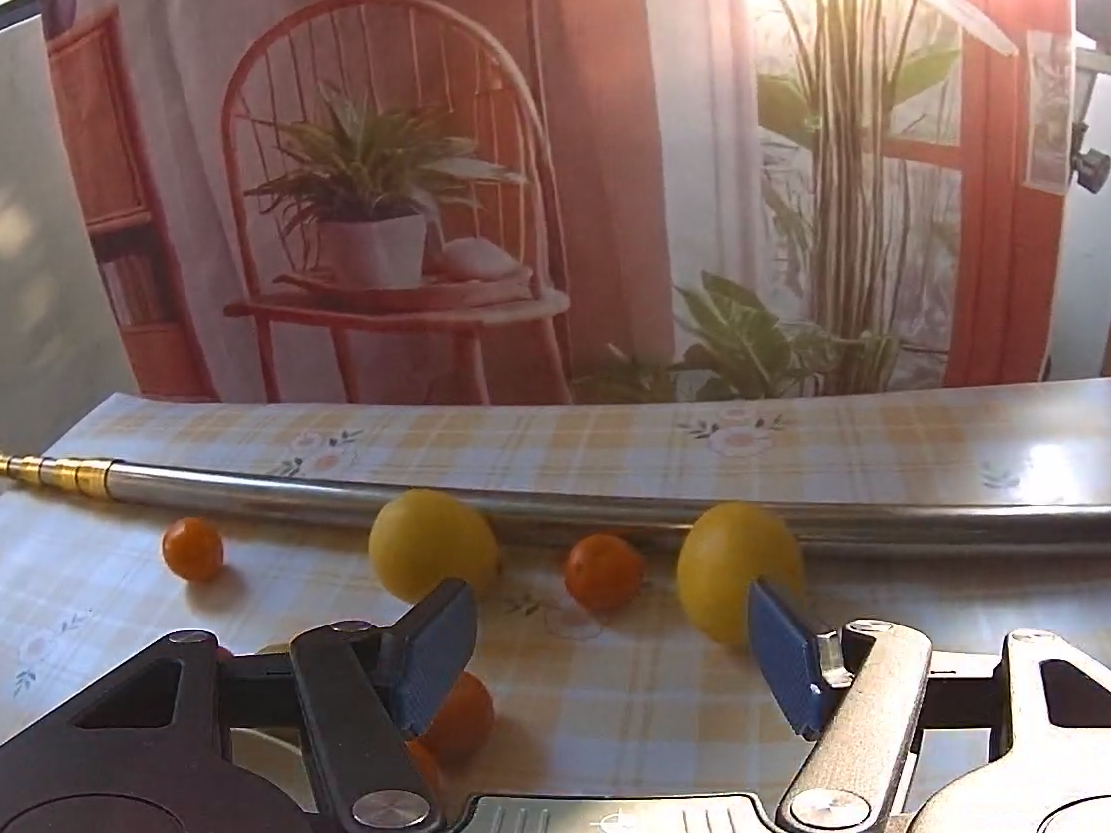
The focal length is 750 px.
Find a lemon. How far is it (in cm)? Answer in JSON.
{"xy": [737, 545], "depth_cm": 28.9}
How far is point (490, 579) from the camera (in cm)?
33.7
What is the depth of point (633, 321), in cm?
77.2
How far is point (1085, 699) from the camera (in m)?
0.07
